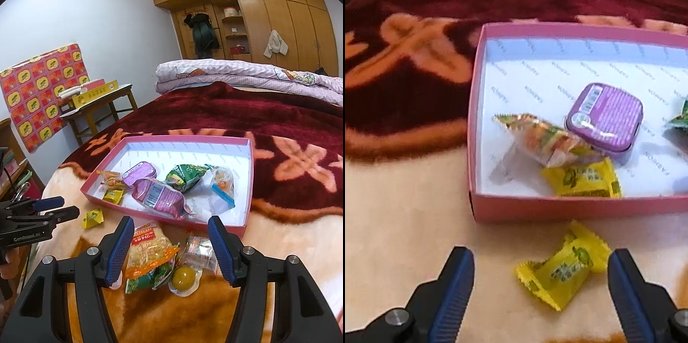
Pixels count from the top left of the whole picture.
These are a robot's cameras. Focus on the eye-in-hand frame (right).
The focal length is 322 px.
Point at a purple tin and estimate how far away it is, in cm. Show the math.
Position in the image: (604, 118)
Edge pixels: (575, 100), (637, 134)
Size in the image = √((637 − 575)² + (134 − 100)²) = 71 px
True size ≈ 4.9 cm
Distance from the camera = focal length × true size / size in the image = 322 × 4.9 / 71 = 22.2 cm
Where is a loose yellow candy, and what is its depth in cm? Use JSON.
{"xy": [563, 270], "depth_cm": 15.4}
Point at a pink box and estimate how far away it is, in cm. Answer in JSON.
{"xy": [604, 208], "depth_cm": 17.2}
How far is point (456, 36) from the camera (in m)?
0.281
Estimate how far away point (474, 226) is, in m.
0.183
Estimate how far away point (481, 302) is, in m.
0.158
